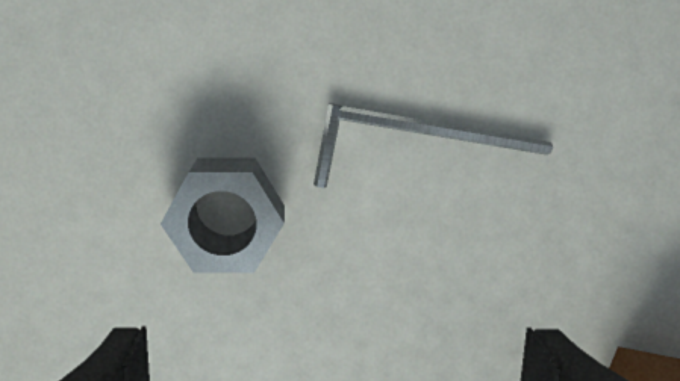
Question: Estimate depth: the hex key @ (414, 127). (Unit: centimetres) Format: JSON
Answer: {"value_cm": 22.3}

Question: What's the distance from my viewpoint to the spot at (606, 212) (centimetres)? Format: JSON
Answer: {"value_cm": 24.4}

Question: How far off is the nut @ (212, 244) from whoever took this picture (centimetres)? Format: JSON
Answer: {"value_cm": 22.3}

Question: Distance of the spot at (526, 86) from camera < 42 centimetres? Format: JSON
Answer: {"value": true}

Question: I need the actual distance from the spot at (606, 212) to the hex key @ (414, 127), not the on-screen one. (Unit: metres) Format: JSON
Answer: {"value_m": 0.086}

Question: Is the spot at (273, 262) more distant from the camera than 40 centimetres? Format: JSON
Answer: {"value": false}

